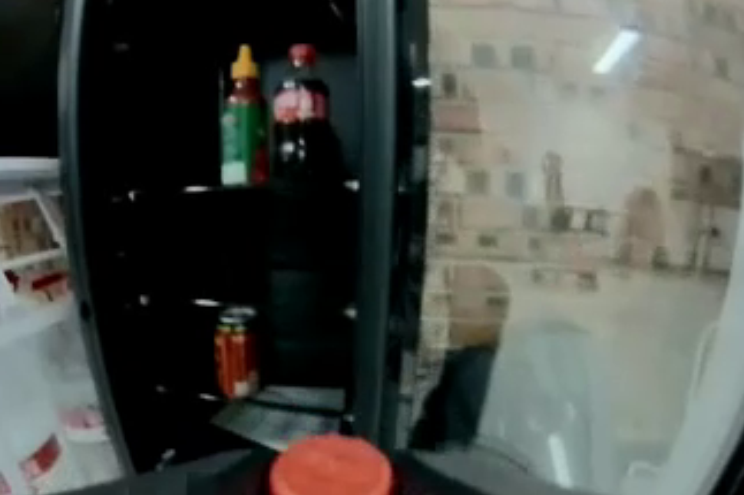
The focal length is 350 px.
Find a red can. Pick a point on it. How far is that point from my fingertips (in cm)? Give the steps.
Where the fingertips would meet: pixel (306, 454), depth ≈ 10.7 cm
Red can: pixel (236, 355), depth ≈ 43.7 cm
Ahead = object depth - fingertip depth = 43.7 - 10.7 = 33.0 cm
Right of the fingertips ≈ -11.2 cm
Down from the fingertips ≈ 3.1 cm
Straight-line distance = √(ahead² + right² + down²) = √(33.0² + (-11.2)² + 3.1²) = 35.0 cm
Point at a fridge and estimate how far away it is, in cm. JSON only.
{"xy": [100, 222], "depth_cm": 37.1}
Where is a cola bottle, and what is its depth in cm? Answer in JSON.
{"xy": [298, 111], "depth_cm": 34.2}
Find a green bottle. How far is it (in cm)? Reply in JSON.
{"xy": [245, 125], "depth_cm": 37.5}
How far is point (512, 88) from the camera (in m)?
0.54
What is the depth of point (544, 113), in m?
0.54
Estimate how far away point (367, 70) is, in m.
0.19
